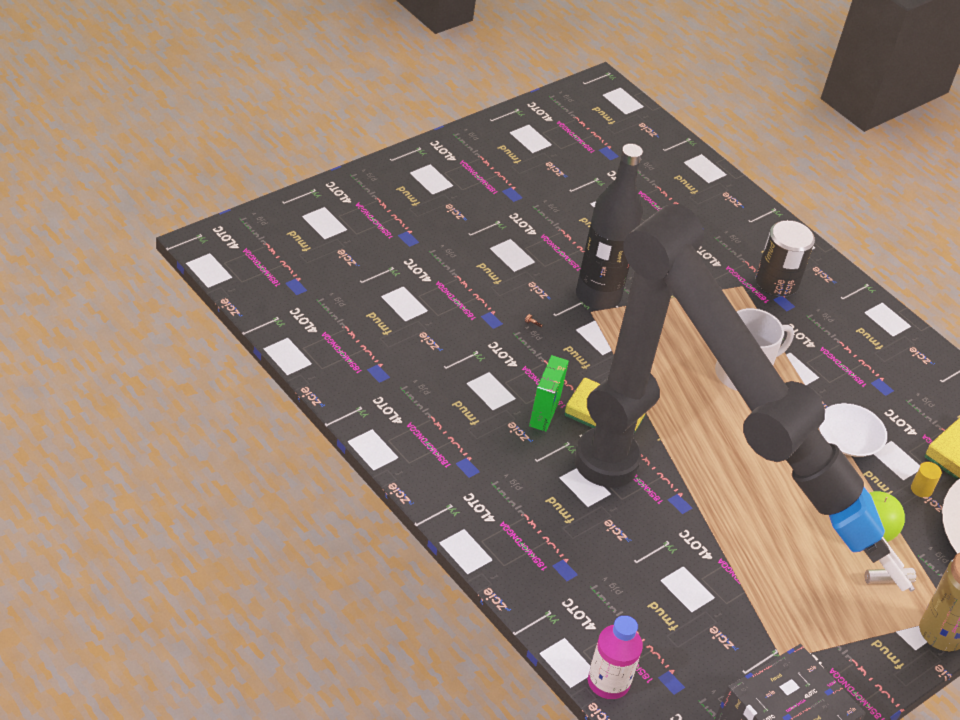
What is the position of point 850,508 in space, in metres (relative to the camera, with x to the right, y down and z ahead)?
(0.473, 0.189, 2.237)

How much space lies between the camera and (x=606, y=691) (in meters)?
2.31

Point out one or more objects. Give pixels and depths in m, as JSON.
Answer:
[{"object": "bowl", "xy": [853, 430], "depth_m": 2.714}, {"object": "bottle", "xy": [610, 235], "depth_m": 2.729}]

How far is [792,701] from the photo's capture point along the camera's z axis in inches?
88.55

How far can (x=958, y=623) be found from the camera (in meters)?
2.39

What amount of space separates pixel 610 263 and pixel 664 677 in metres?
0.71

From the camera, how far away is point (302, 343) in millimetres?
2707

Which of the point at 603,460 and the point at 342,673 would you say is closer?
the point at 603,460

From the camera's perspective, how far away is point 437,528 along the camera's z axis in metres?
2.48

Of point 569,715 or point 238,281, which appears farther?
point 569,715

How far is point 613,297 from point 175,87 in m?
1.89

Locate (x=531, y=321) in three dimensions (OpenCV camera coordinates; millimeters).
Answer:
(82, -61, 2791)

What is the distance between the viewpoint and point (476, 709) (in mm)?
3190

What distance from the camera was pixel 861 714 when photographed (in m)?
2.25

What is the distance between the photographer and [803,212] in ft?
14.11

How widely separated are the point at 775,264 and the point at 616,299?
27.1 cm

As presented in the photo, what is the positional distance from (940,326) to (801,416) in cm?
199.6

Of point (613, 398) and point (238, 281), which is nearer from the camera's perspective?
point (613, 398)
